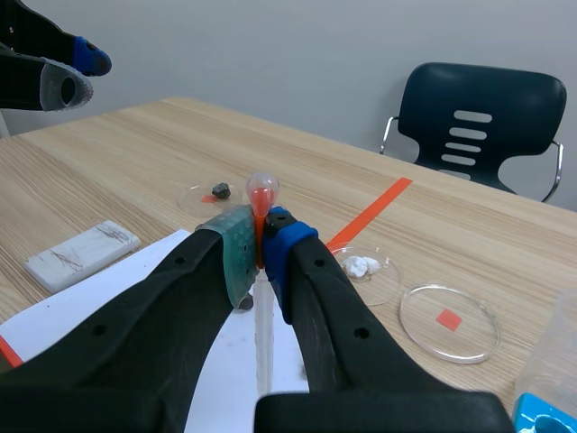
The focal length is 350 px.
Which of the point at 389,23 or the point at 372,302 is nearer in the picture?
the point at 372,302

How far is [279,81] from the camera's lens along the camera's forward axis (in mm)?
1167

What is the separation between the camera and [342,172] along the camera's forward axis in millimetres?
601

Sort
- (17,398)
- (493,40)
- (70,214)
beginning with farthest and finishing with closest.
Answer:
(493,40)
(70,214)
(17,398)

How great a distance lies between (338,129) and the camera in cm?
125.9

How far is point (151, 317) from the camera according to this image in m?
0.069

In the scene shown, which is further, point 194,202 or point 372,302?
point 194,202

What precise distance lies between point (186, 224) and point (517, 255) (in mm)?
418

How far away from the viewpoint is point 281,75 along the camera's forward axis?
115.6 centimetres

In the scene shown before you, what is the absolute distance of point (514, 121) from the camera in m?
1.034

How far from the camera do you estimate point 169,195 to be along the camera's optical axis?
0.519 metres

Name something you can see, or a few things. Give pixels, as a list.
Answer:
- clear dish (423, 315)
- pipette (263, 191)

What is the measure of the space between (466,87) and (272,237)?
1.152 m

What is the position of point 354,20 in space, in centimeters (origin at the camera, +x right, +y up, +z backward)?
(18.3, 58.8, -105.7)

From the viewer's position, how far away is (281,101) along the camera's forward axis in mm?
1205

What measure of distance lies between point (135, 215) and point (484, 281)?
1.442 feet

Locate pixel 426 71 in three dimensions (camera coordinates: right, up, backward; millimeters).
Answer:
(407, 439, -1074)

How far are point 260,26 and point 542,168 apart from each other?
1.087 metres
